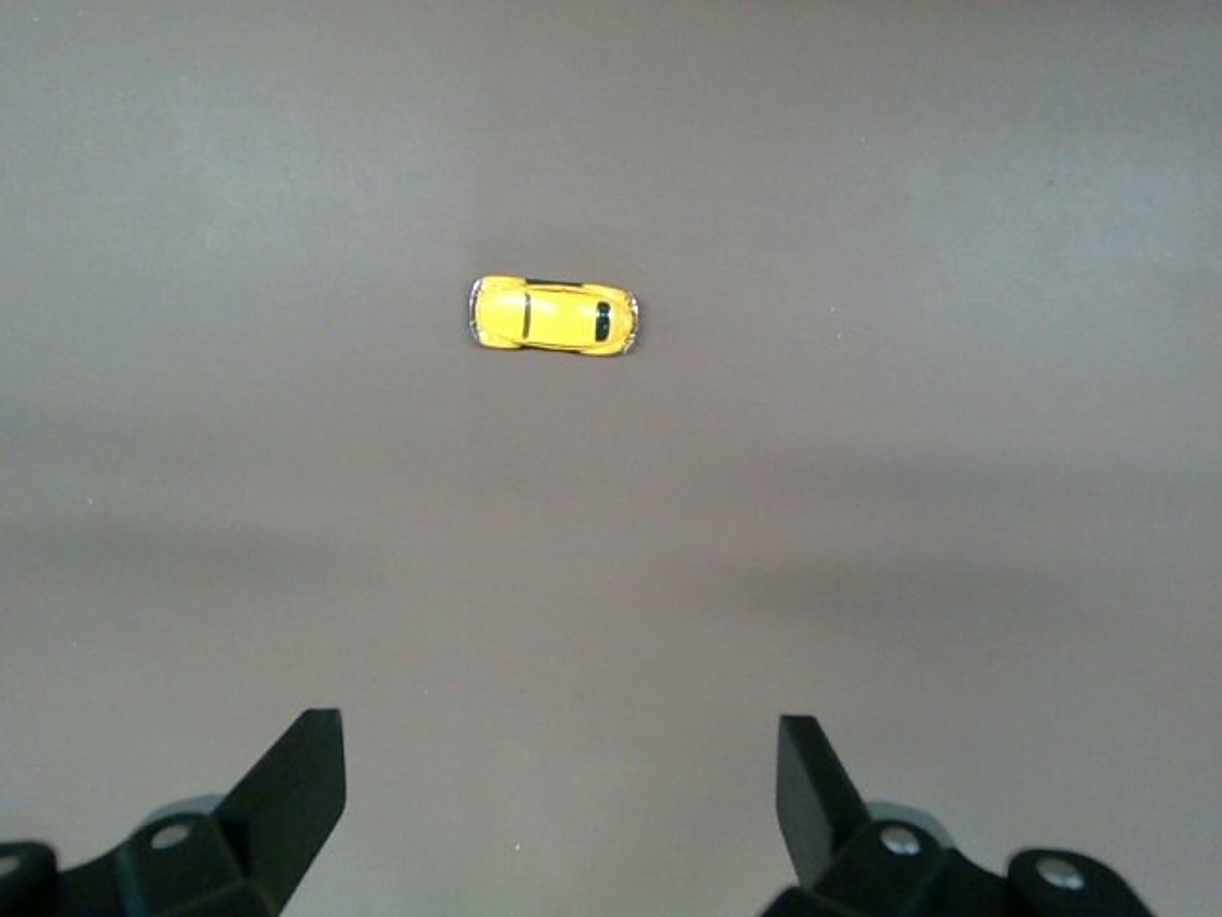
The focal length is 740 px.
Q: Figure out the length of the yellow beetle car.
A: 4.4 inches
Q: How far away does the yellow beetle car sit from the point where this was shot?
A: 18.9 inches
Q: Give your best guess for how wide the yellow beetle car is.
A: 1.7 inches
